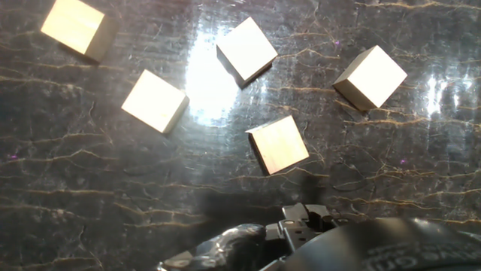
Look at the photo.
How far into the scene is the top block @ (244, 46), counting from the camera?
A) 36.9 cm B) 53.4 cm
A
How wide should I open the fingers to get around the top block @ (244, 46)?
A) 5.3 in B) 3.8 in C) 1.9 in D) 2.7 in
C
